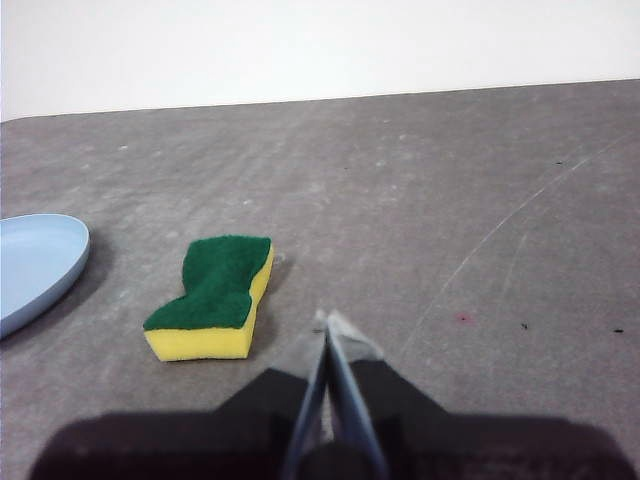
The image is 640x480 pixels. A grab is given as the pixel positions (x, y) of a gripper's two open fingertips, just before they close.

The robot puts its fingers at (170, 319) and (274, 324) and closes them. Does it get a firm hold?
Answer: Yes

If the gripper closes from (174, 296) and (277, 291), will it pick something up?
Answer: Yes

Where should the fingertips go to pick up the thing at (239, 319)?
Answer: [[168, 299], [279, 297]]

